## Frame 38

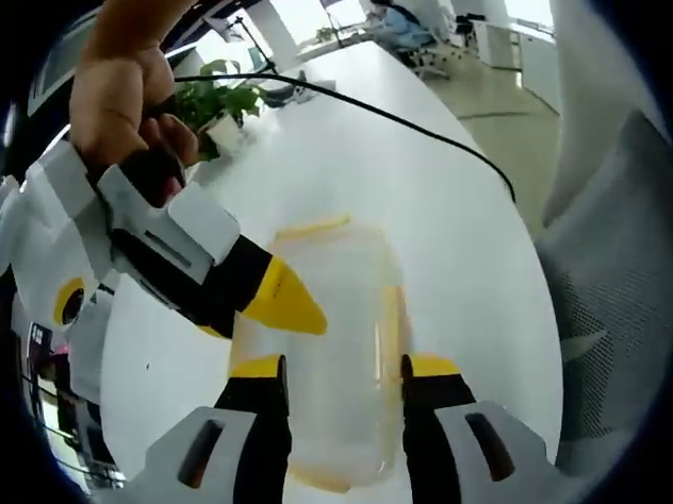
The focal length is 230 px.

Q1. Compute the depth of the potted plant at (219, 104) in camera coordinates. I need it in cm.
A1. Approximately 41.9cm

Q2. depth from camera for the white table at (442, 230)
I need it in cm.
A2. Approximately 20.5cm

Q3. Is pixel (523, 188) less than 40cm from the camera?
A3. Nope

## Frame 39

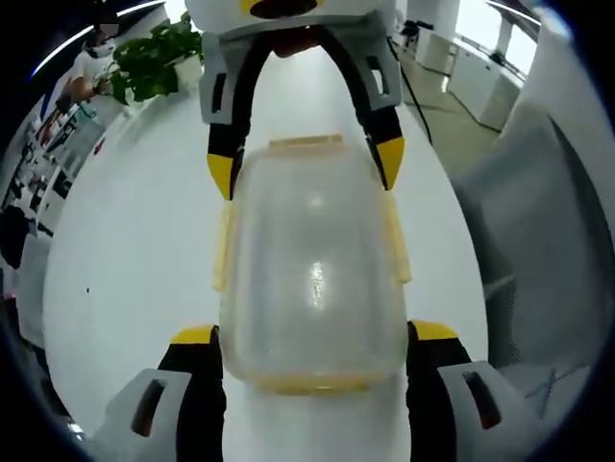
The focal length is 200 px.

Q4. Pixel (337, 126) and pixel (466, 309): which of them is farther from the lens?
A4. Pixel (337, 126)

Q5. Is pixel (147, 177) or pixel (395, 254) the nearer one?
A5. Pixel (395, 254)

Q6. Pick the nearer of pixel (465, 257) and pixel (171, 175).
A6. Pixel (465, 257)

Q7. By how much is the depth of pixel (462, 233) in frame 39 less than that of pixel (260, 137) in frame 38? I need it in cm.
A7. 33.9cm

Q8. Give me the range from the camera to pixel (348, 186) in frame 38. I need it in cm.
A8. Approximately 28.7cm

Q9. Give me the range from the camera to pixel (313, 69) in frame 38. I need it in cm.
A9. Approximately 86.2cm

